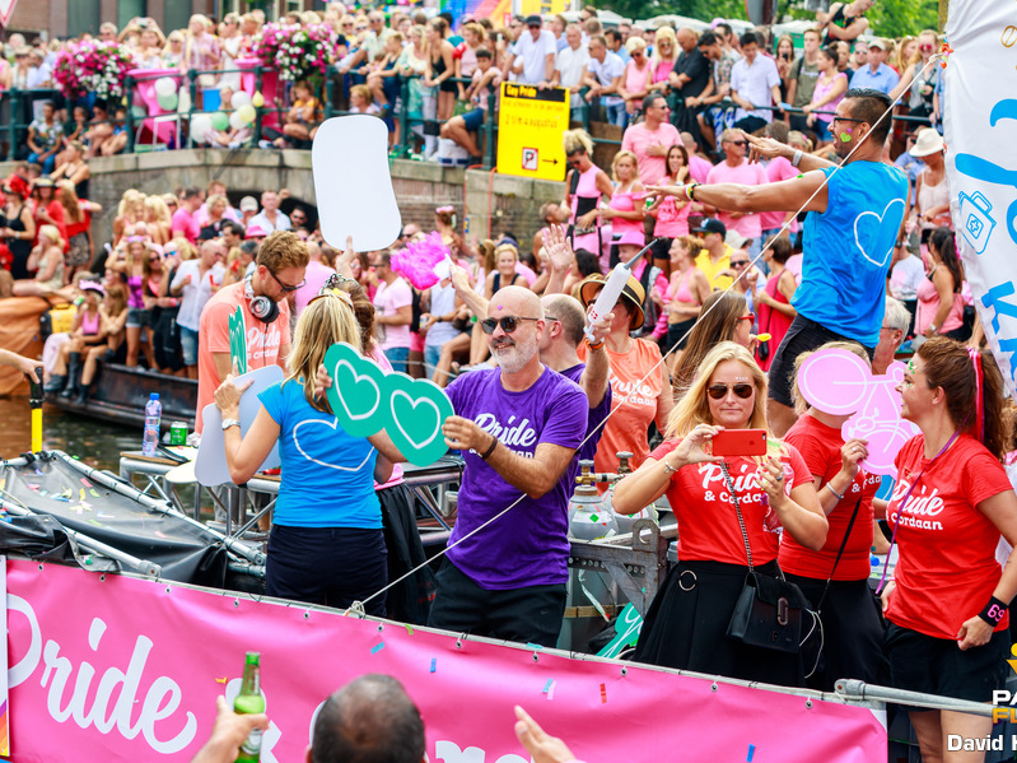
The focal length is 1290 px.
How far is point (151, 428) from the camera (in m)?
7.549
